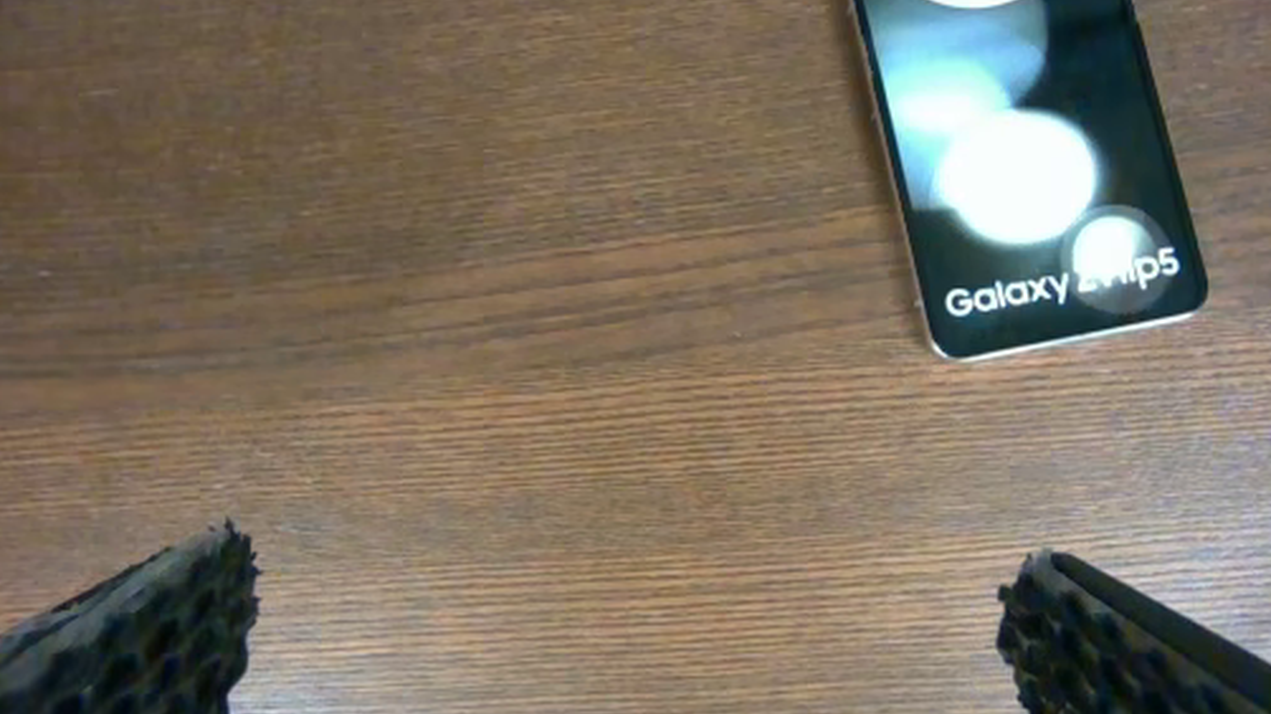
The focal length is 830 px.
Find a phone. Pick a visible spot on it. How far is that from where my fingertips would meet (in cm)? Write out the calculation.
Where the fingertips would meet: at (639, 591), depth ≈ 9.5 cm
Phone: at (1019, 112), depth ≈ 21.3 cm
Forward = object depth - fingertip depth = 21.3 - 9.5 = 11.8 cm
Right of the fingertips ≈ 9.7 cm
Down from the fingertips ≈ -8.2 cm
Total distance = sqrt(forward^2 + right^2 + down^2) = sqrt(11.8^2 + 9.7^2 + (-8.2)^2) = 17.3 cm
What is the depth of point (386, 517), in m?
0.220
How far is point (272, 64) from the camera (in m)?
0.235
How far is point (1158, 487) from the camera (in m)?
0.208
